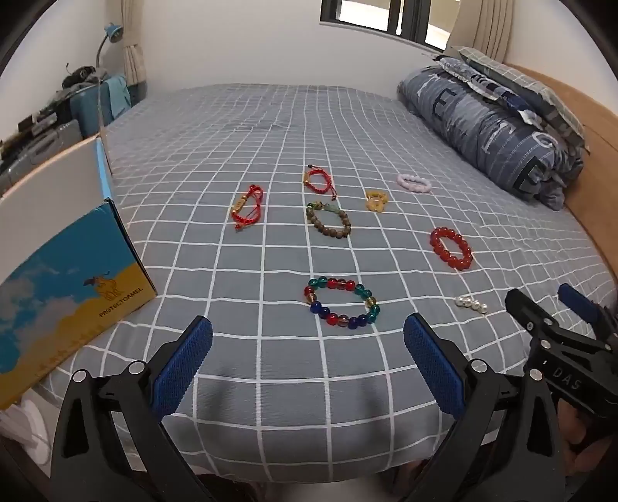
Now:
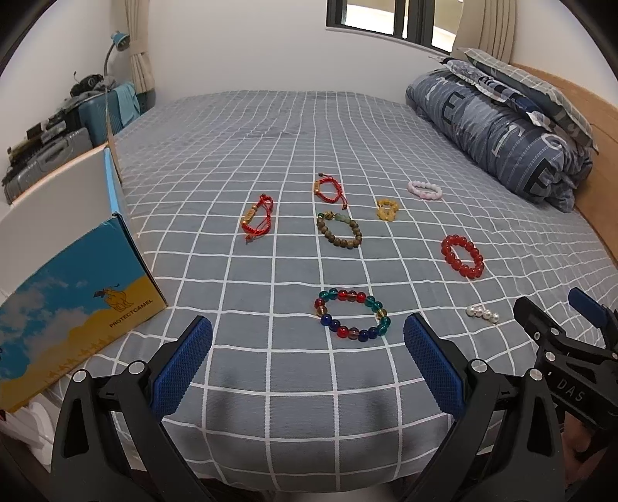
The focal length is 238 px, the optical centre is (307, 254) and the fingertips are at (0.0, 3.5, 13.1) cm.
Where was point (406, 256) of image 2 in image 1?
[395, 246]
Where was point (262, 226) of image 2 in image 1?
[252, 215]
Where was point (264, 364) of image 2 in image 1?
[254, 351]
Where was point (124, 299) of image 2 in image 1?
[114, 287]
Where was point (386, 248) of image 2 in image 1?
[375, 238]
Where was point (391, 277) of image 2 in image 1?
[380, 266]
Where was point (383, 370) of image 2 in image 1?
[374, 357]
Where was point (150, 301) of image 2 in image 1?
[140, 290]
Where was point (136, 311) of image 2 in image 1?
[126, 300]
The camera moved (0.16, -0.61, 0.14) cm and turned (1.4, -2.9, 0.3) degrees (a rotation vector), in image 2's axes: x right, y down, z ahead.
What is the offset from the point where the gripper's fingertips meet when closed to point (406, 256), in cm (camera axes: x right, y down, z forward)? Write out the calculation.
In image 1: (395, 246)
Lens distortion: small
With the camera's turn undone = (395, 246) rotated by (-1.4, 2.9, -0.3) degrees = (409, 251)
Parallax in y = 251 - 256 = -5 px, too small to triangulate
Depth ~ 27.4 cm
Right of the camera ~ 12.1 cm
Down from the camera ~ 0.3 cm
From the fingertips = (right, down, depth) - fingertips = (12.1, 0.3, 27.4) - (0.0, 3.5, 13.1) = (12.1, -3.2, 14.3) cm
Between the fingers? no
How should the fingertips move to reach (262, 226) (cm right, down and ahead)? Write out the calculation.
In image 1: (252, 215)
Lens distortion: small
With the camera's turn undone = (252, 215) rotated by (-1.4, 2.9, -0.3) degrees = (265, 222)
Parallax in y = 222 - 226 = -4 px, too small to triangulate
Depth ~ 29.5 cm
Right of the camera = (x - centre x) * depth / focal length = (262 - 307) * 29.5 / 238 = -5.6 cm
Down from the camera = (y - centre y) * depth / focal length = (226 - 254) * 29.5 / 238 = -3.5 cm
From the fingertips = (right, down, depth) - fingertips = (-5.6, -3.5, 29.5) - (0.0, 3.5, 13.1) = (-5.6, -7.0, 16.4) cm
Between the fingers? no
